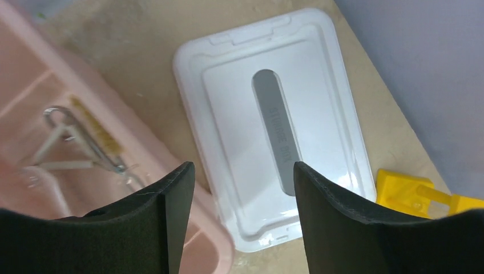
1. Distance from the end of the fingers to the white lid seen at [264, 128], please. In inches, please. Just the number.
7.7
